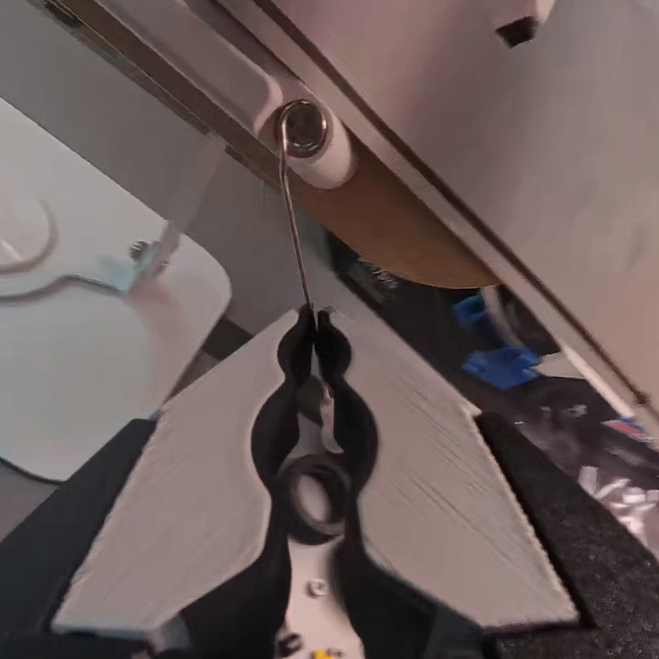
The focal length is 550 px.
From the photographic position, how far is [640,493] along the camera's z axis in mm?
361

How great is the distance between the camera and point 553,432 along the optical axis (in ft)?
1.310

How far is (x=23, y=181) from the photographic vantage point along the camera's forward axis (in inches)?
10.61

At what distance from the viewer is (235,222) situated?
371mm

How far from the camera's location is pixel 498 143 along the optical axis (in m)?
0.123

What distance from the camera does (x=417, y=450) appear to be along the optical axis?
0.088 meters

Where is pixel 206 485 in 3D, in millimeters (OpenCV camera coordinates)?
(-18, 24, 80)

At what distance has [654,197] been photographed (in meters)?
0.138

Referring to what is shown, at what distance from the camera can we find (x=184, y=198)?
210mm

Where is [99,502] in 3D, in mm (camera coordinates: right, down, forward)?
(-33, 25, 77)

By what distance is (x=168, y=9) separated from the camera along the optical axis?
0.110 meters
